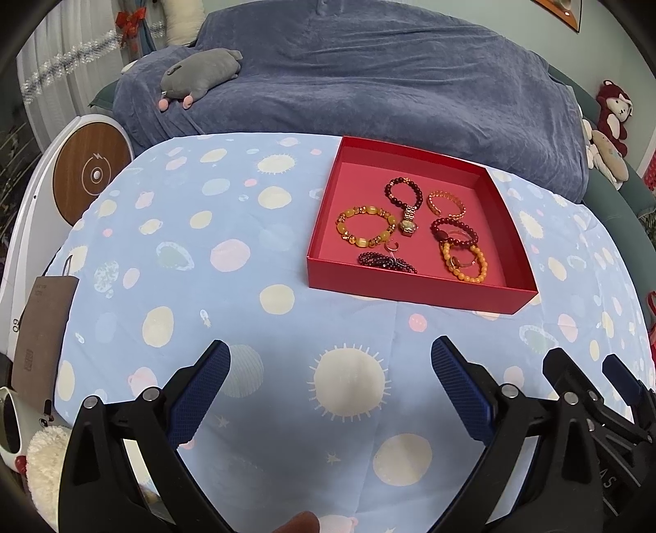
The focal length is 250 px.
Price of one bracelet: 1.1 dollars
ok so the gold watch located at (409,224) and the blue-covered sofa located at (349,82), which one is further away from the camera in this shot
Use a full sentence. Of the two, the gold watch located at (409,224) and the blue-covered sofa located at (349,82), the farther is the blue-covered sofa.
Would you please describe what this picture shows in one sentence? A robot's or hand-held gripper's black fingers reach over a table with a light blue patterned cloth, where a shallow red box holds several beaded bracelets, with a covered sofa and soft toys in the background.
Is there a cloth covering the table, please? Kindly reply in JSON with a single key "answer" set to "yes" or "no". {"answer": "yes"}
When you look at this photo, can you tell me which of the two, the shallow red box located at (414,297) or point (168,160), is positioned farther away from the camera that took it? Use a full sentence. For the shallow red box located at (414,297) versus point (168,160), the deeper object is point (168,160).
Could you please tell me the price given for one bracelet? 1.1 dollars
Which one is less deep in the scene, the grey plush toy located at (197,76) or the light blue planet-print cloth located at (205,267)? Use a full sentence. Out of the grey plush toy located at (197,76) and the light blue planet-print cloth located at (205,267), closest to the camera is the light blue planet-print cloth.
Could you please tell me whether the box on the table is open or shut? The box is open.
